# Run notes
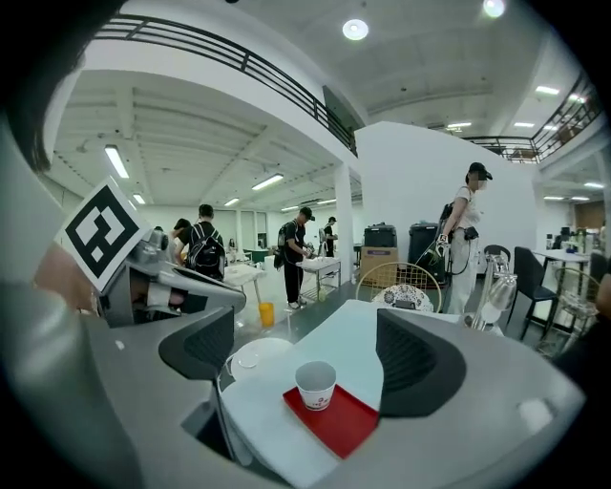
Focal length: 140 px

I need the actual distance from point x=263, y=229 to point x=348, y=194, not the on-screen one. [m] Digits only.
4.46
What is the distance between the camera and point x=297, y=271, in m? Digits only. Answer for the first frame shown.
2.31
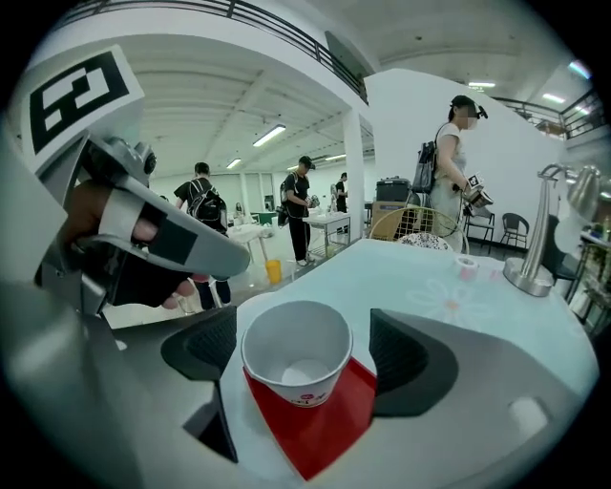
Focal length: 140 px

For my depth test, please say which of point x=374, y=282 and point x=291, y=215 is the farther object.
point x=291, y=215
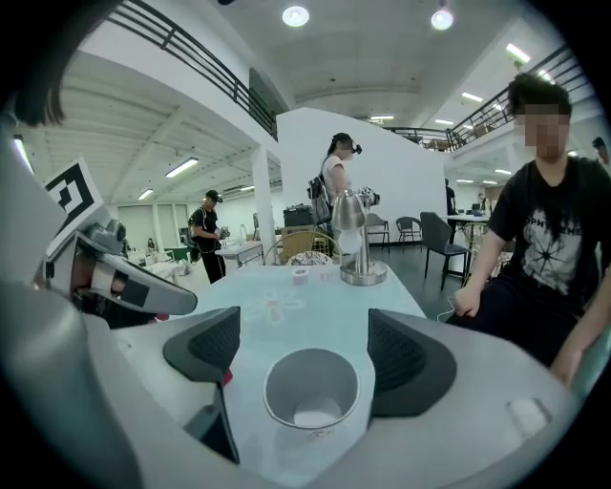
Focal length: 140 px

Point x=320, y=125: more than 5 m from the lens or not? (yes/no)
No.
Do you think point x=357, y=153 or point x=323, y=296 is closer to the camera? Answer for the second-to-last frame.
point x=323, y=296
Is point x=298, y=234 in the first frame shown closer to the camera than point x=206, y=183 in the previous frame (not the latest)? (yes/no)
No.
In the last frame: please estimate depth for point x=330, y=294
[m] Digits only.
0.35
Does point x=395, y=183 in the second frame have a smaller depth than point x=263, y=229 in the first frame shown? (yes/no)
Yes.
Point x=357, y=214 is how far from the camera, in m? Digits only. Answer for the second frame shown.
2.38
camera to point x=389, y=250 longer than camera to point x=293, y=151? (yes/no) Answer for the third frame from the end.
No.
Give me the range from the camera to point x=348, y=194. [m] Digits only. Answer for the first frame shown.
2.68
